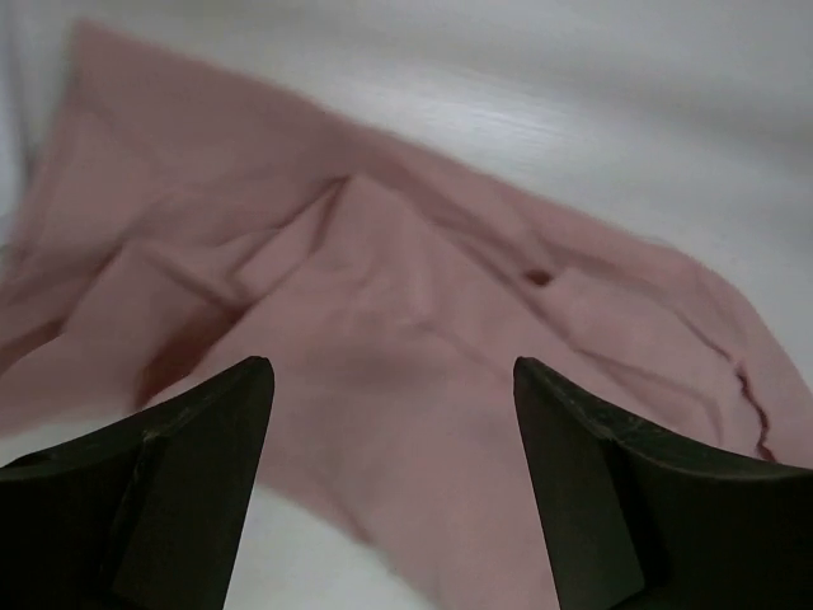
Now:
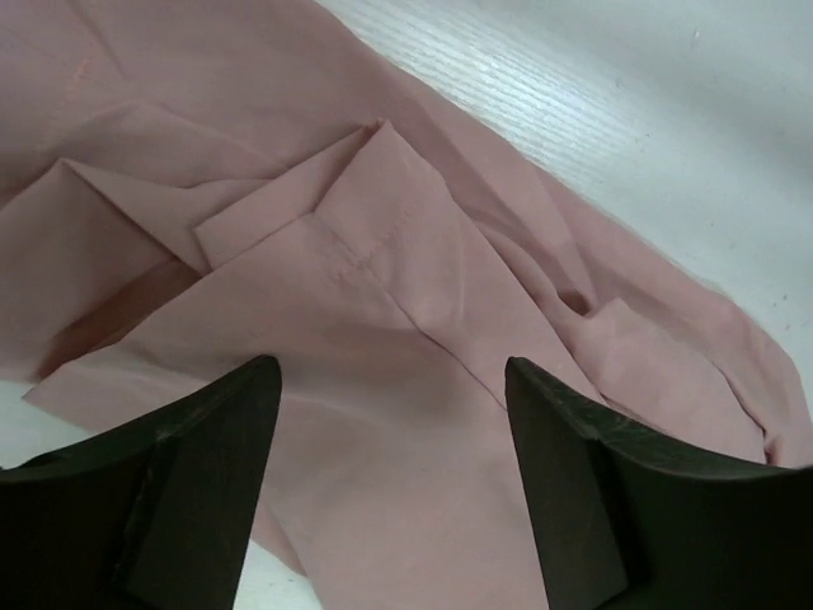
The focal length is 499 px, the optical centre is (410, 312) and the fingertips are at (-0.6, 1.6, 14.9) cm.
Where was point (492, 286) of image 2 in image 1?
[468, 276]
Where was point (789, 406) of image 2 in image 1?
[746, 333]
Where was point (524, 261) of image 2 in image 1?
[489, 252]
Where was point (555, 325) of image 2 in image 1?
[526, 299]
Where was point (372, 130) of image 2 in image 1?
[347, 179]
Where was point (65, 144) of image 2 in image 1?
[128, 228]
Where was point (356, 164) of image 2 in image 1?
[342, 205]
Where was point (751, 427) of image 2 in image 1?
[715, 356]
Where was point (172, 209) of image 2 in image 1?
[211, 263]
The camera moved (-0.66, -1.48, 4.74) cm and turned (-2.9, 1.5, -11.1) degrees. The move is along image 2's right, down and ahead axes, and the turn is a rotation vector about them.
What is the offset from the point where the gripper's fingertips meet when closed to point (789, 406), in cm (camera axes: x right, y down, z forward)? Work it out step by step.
Same point in image 1: (746, 333)
Lens distortion: small
Without the rotation = (746, 333) rotated by (2.9, -1.5, 11.1) degrees = (718, 369)
Shift in x = 718 - 789 = -71 px
Pixels from centre = 718 - 410 = 308 px
Depth = (focal length * move right - pixels from centre * move ahead) / shift = (499 * (-0.66) - 308 * 4.74) / (-71) = (-329.34 - 1459.92) / (-71) = -1789.26 / (-71) = 25.2 cm
Right of the camera: about 19.5 cm
Down from the camera: about 4.8 cm
From the fingertips = (right, down, depth) - fingertips = (19.5, 4.8, 25.2) - (-0.6, 1.6, 14.9) = (20.1, 3.2, 10.3) cm
Between the fingers? no
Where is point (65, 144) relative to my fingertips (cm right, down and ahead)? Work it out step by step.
Same point in image 1: (128, 228)
Lens distortion: small
Without the rotation = (128, 228) rotated by (2.9, -1.5, 11.1) degrees = (132, 145)
Shift in x = 132 - 65 = 67 px
Pixels from centre = 132 - 410 = -278 px
Depth = (focal length * move right - pixels from centre * move ahead) / shift = (499 * (-0.66) - (-278) * 4.74) / 67 = (-329.34 - (-1317.72)) / 67 = 988.38 / 67 = 14.8 cm
Right of the camera: about -10.4 cm
Down from the camera: about -5.1 cm
From the fingertips = (right, down, depth) - fingertips = (-10.4, -5.1, 14.8) - (-0.6, 1.6, 14.9) = (-9.8, -6.7, -0.1) cm
Between the fingers? no
